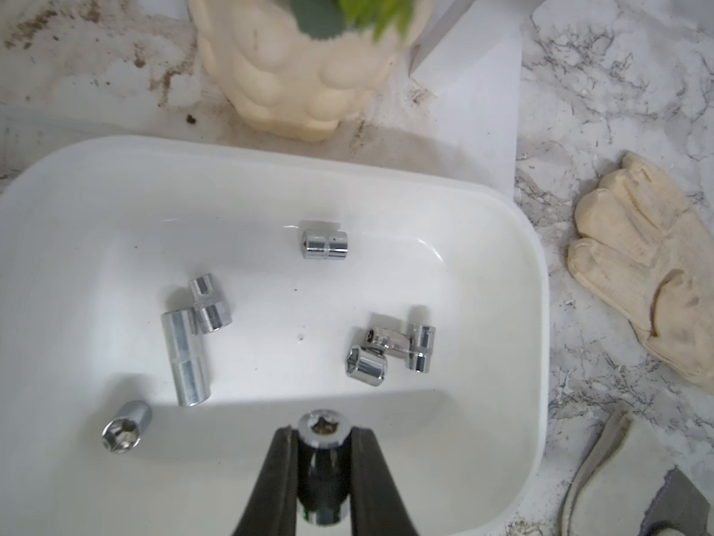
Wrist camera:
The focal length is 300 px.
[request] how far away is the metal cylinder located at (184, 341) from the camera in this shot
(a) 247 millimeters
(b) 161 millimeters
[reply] b
